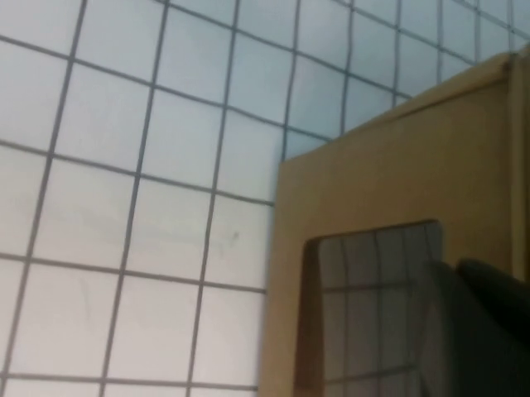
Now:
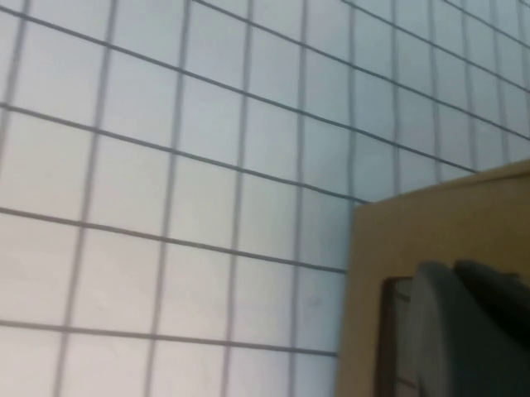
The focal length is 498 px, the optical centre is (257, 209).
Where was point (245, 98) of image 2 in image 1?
[166, 8]
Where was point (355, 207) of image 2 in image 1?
[292, 137]
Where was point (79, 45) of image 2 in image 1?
out of view
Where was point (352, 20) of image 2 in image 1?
out of view
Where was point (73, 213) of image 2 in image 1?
out of view
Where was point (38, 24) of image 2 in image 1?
out of view
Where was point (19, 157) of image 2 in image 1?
out of view
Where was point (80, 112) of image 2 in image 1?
out of view
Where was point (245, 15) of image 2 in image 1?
out of view
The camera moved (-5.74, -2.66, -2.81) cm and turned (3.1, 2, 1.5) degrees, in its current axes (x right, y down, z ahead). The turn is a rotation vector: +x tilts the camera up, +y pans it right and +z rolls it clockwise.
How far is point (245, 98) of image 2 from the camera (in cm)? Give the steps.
Match in image 1: (166, 8)
Lens distortion: small
With the camera's turn undone = (166, 8) rotated by (-3.1, -2, -1.5) degrees = (145, 40)
Disparity in x = 145 - 245 = -100 px
Pixels from centre = 145 - 257 = -112 px
Depth = (focal length × move right - pixels from centre × move ahead) / disparity = (498 × (-5.74) - (-112) × (-2.81)) / (-100) = (-2858.52 - 314.72) / (-100) = -3173.24 / (-100) = 31.7 cm
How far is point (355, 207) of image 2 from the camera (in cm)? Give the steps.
Match in image 1: (292, 137)
Lens distortion: small
With the camera's turn undone = (292, 137) rotated by (-3.1, -2, -1.5) degrees = (273, 164)
Disparity in x = 273 - 355 = -82 px
Pixels from centre = 273 - 257 = 16 px
Depth = (focal length × move right - pixels from centre × move ahead) / disparity = (498 × (-5.74) - 16 × (-2.81)) / (-82) = (-2858.52 - (-44.96)) / (-82) = -2813.56 / (-82) = 34.3 cm
